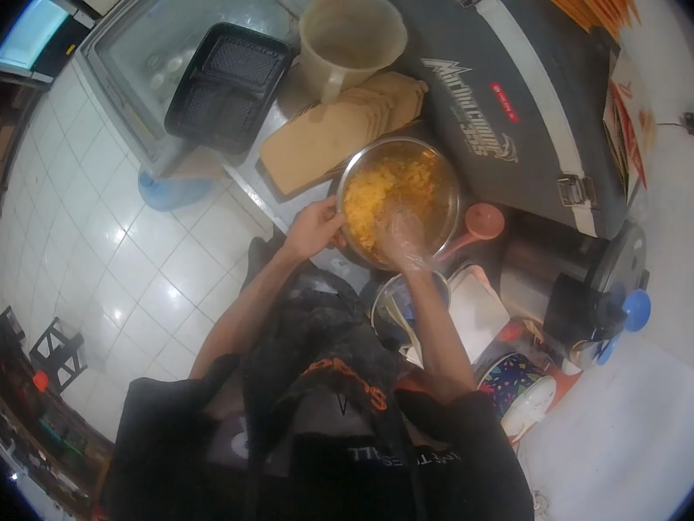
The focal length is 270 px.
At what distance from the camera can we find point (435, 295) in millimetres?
413

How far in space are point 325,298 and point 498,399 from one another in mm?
657

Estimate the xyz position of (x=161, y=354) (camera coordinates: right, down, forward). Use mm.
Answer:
(-1124, 571, 1259)

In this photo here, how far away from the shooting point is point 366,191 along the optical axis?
0.500 metres

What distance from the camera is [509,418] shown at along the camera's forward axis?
601mm

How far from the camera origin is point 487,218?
588 mm

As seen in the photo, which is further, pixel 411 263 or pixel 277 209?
pixel 277 209

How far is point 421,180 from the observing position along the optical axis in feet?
1.726

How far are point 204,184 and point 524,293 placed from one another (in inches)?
47.94

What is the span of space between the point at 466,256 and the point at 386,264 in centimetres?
28.5

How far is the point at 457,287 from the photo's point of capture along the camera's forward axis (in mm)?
644

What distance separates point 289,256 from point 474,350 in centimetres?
63.8

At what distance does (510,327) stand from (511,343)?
0.106 meters

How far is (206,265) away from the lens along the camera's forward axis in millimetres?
1266

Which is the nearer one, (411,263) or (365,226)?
(411,263)

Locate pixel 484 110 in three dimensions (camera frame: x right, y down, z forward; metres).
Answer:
(0.203, -0.223, 0.314)

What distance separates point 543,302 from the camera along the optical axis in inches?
19.41

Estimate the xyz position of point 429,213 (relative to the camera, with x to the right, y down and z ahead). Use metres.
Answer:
(0.180, -0.102, 0.564)

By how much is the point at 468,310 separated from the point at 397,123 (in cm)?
52.4

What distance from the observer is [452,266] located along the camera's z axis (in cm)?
61.7
